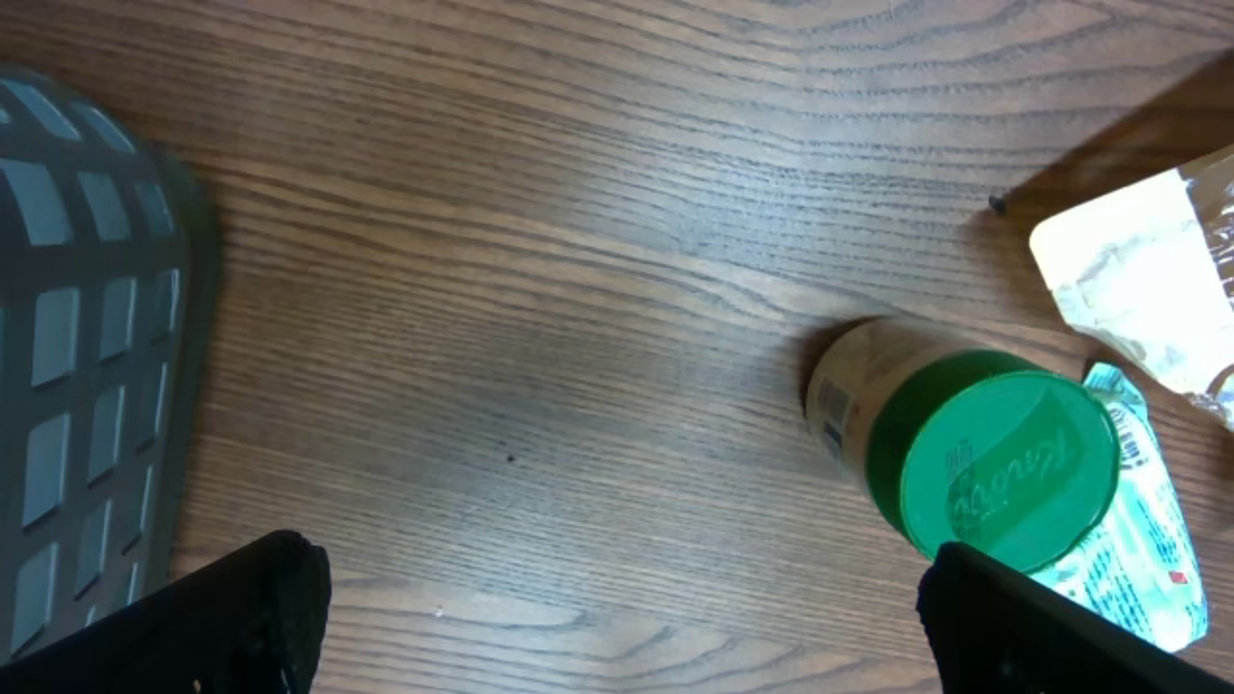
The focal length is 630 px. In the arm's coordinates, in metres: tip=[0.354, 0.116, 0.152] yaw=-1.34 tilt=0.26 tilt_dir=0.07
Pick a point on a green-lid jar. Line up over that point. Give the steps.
Green-lid jar: pixel (974, 440)
Where the gripper would land: (599, 354)
Gap right in the picture: about 0.105 m
Gap up in the picture: about -0.007 m
Picture right, in the arm's axes = (cos(yaw), sin(yaw)) = (cos(-1.34), sin(-1.34)) = (0.229, -0.973)
Picture up, in the arm's axes = (-sin(yaw), cos(yaw)) = (0.973, 0.229)
Move = gap right * picture right + gap up * picture up = 0.105 * (0.229, -0.973) + (-0.007) * (0.973, 0.229) = (0.017, -0.104) m
Goal = tip + move = (0.354, 0.116) + (0.017, -0.104) = (0.371, 0.012) m
Length of the move = sqrt(0.017^2 + (-0.104)^2) = 0.105 m
Lined up before the move (within 0.02 m)? 0.105 >= 0.02, so no
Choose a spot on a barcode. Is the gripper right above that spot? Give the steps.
Barcode: pixel (833, 401)
Where the gripper would land: (599, 354)
Gap right in the picture: about 0.085 m
Gap up in the picture: about -0.011 m
Picture right, in the arm's axes = (cos(yaw), sin(yaw)) = (cos(-1.34), sin(-1.34)) = (0.229, -0.973)
Picture up, in the arm's axes = (-sin(yaw), cos(yaw)) = (0.973, 0.229)
Move = gap right * picture right + gap up * picture up = 0.085 * (0.229, -0.973) + (-0.011) * (0.973, 0.229) = (0.009, -0.085) m
Goal = tip + move = (0.354, 0.116) + (0.009, -0.085) = (0.363, 0.031) m
Length of the move = sqrt(0.009^2 + (-0.085)^2) = 0.085 m
Lined up (within 0.02 m)? 0.085 >= 0.02, so no
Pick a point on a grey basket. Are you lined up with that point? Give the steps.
Grey basket: pixel (105, 214)
Where the gripper would land: (599, 354)
Gap right in the picture: about -0.127 m
Gap up in the picture: about 0.053 m
Picture right, in the arm's axes = (cos(yaw), sin(yaw)) = (cos(-1.34), sin(-1.34)) = (0.229, -0.973)
Picture up, in the arm's axes = (-sin(yaw), cos(yaw)) = (0.973, 0.229)
Move = gap right * picture right + gap up * picture up = -0.127 * (0.229, -0.973) + 0.053 * (0.973, 0.229) = (0.022, 0.136) m
Goal = tip + move = (0.354, 0.116) + (0.022, 0.136) = (0.376, 0.252) m
Length of the move = sqrt(0.022^2 + 0.136^2) = 0.138 m
Lined up (within 0.02 m)? 0.138 >= 0.02, so no
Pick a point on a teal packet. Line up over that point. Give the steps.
Teal packet: pixel (1128, 571)
Where the gripper would land: (599, 354)
Gap right in the picture: about 0.213 m
Gap up in the picture: about -0.083 m
Picture right, in the arm's axes = (cos(yaw), sin(yaw)) = (cos(-1.34), sin(-1.34)) = (0.229, -0.973)
Picture up, in the arm's axes = (-sin(yaw), cos(yaw)) = (0.973, 0.229)
Move = gap right * picture right + gap up * picture up = 0.213 * (0.229, -0.973) + (-0.083) * (0.973, 0.229) = (-0.032, -0.226) m
Goal = tip + move = (0.354, 0.116) + (-0.032, -0.226) = (0.322, -0.110) m
Length of the move = sqrt((-0.032)^2 + (-0.226)^2) = 0.228 m
Lined up before the move (within 0.02 m)? 0.228 >= 0.02, so no
